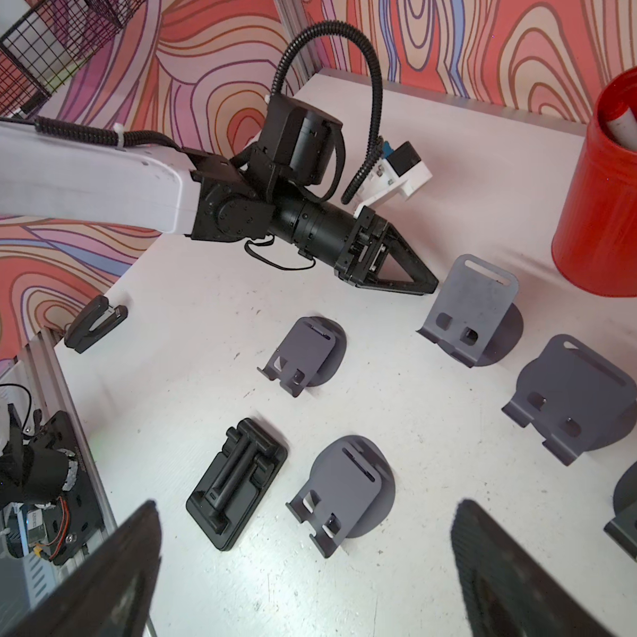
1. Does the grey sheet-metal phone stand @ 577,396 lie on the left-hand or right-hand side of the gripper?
Right.
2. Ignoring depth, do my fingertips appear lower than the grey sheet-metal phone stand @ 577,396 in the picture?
Yes.
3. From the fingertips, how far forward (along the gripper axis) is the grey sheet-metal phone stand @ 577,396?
15.4 cm.
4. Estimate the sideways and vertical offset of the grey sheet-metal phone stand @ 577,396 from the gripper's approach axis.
19.9 cm right; 8.1 cm down.
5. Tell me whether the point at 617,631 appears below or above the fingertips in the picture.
Below.
